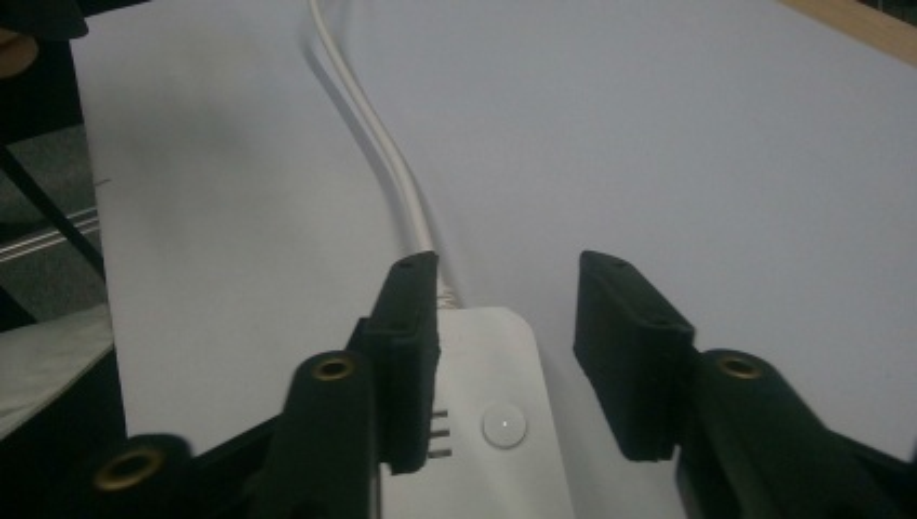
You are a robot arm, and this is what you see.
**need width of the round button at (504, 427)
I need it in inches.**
0.6 inches

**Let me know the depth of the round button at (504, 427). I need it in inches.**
6.1 inches

